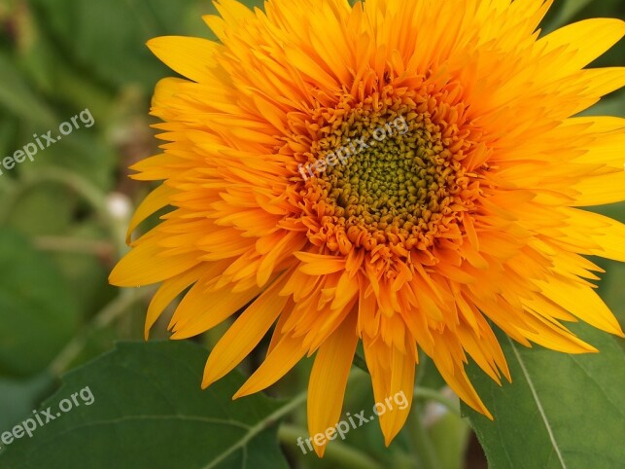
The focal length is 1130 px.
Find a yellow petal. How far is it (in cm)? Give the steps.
Pixel: (330, 378)
Edge pixels: (314, 450), (353, 311)
Size in the image = √((353 − 314)² + (450 − 311)²) = 144 px
Actual size ≈ 3.3 cm
Distance from the camera = focal length × actual size ÷ size in the image = 1130 × 3.3 ÷ 144 = 25.9 cm
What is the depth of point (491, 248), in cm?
25.5
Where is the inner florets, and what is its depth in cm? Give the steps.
Pixel: (380, 176)
Edge pixels: (306, 219), (454, 133)
Size in the image = √((454 − 306)² + (219 − 133)²) = 171 px
Actual size ≈ 4.3 cm
Distance from the camera = focal length × actual size ÷ size in the image = 1130 × 4.3 ÷ 171 = 28.4 cm
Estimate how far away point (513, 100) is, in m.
0.260
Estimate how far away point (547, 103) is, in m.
0.257
